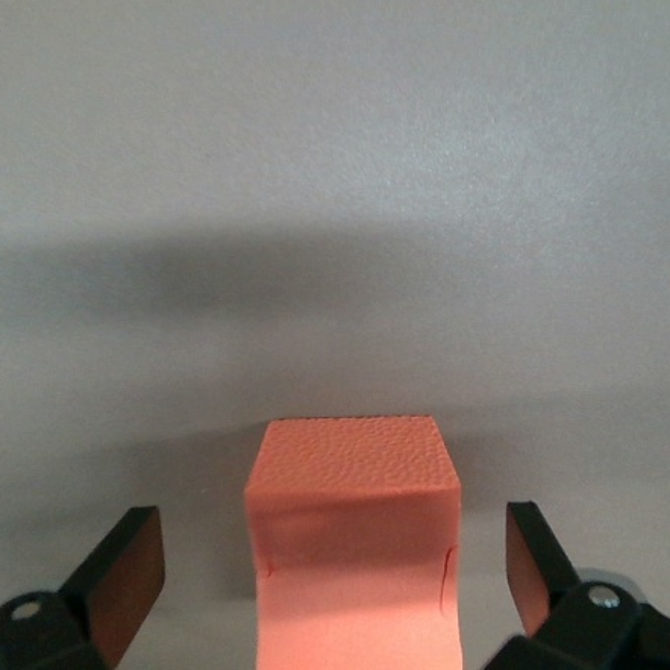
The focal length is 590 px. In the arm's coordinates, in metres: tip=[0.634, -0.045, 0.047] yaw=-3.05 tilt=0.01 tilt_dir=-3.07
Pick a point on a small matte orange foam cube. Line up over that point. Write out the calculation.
Small matte orange foam cube: pixel (352, 496)
Spot straight below the gripper: (336, 522)
Gap right in the image: about 0.004 m
Gap up in the image: about 0.013 m
Image right, in the arm's axes = (cos(yaw), sin(yaw)) = (cos(-3.05), sin(-3.05)) = (-0.996, -0.091)
Image up, in the arm's axes = (-sin(yaw), cos(yaw)) = (0.091, -0.996)
Move = gap right * image right + gap up * image up = 0.004 * (-0.996, -0.091) + 0.013 * (0.091, -0.996) = (-0.003, -0.013) m
Goal = tip + move = (0.634, -0.045) + (-0.003, -0.013) = (0.631, -0.058) m
Distance to move = sqrt((-0.003)^2 + (-0.013)^2) = 0.013 m
Already lined up (within 0.02 m)? 0.013 < 0.02, so yes
